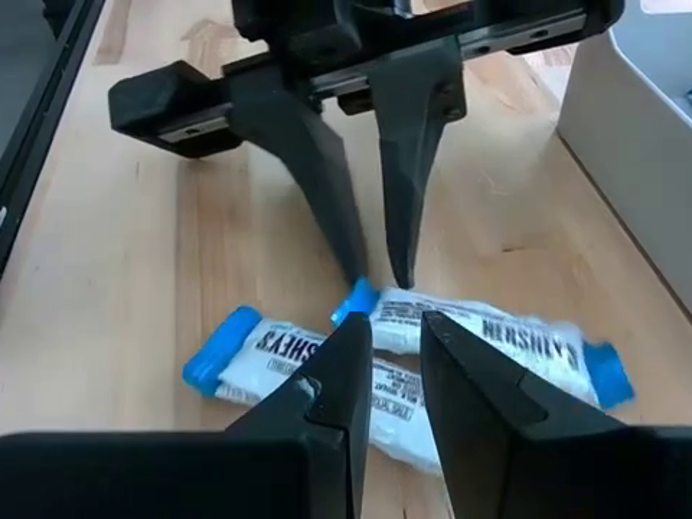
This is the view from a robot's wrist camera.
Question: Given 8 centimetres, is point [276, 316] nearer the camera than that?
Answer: No.

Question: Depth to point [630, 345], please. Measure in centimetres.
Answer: The depth is 16 centimetres.

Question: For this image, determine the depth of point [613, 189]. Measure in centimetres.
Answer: 20 centimetres, roughly.

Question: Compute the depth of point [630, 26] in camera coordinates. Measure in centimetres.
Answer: Point [630, 26] sits about 22 centimetres away.

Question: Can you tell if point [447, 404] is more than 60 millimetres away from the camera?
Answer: Yes.

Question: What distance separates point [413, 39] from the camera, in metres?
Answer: 0.16 metres, roughly.

